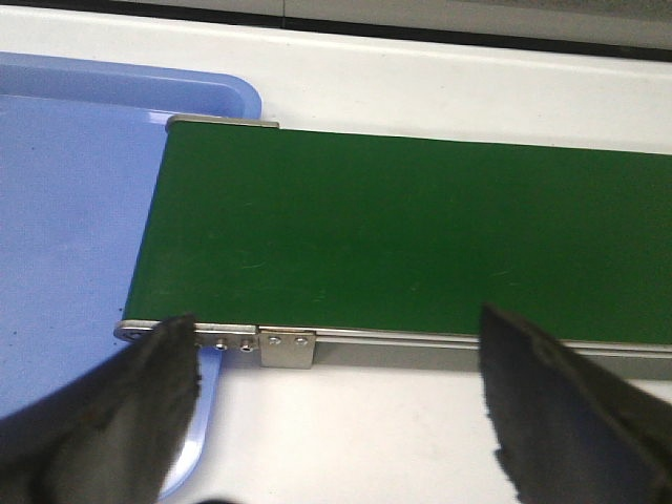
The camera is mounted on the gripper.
Let me know the depth of the blue tray seen at (63,211). Answer in inches.
About 16 inches.
7.3 inches: is the spot at (327,257) farther than that from the camera?
Yep.
Which is closer to where the photo was taken from, the spot at (314,108) or the spot at (214,452)?
The spot at (214,452).
The spot at (495,461): more than 8.9 inches from the lens or not?
Yep.
How long would a straight line from the spot at (314,108) to the spot at (144,183) be? Answer in inches.
About 6 inches.
